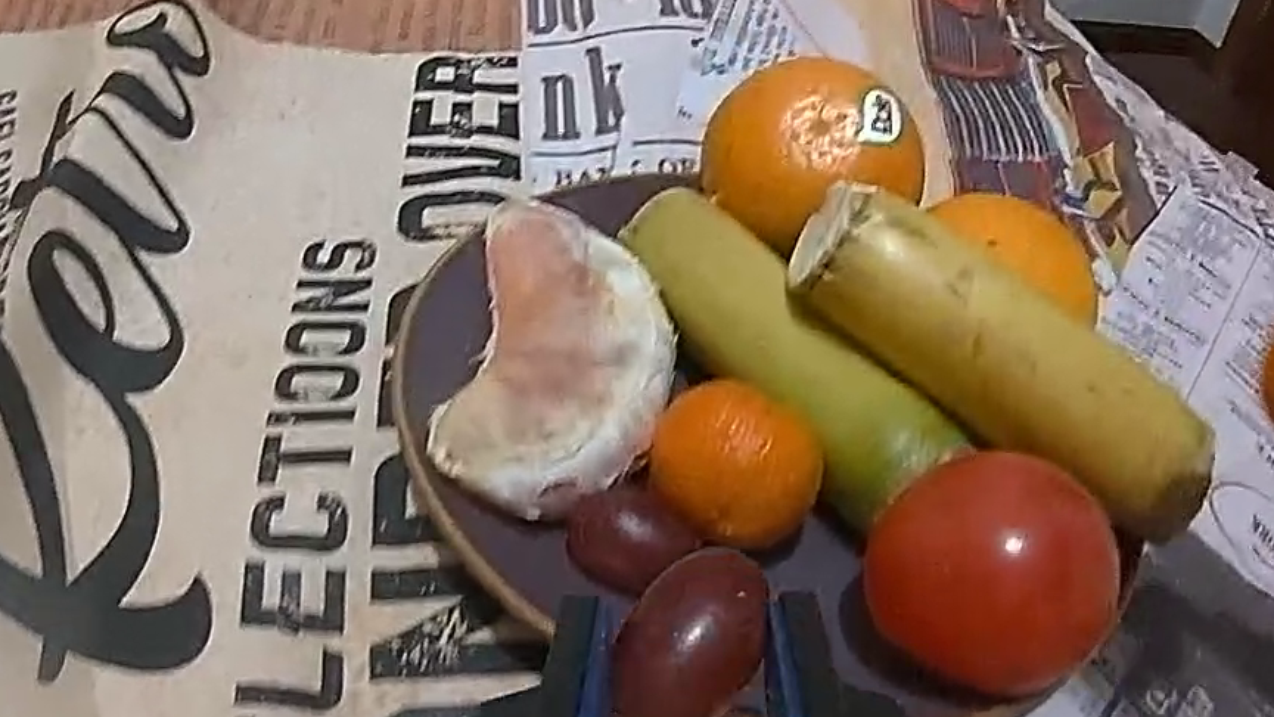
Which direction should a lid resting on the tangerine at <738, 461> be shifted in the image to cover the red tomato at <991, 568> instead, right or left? right
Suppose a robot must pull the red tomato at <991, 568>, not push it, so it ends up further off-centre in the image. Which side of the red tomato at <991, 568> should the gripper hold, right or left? right
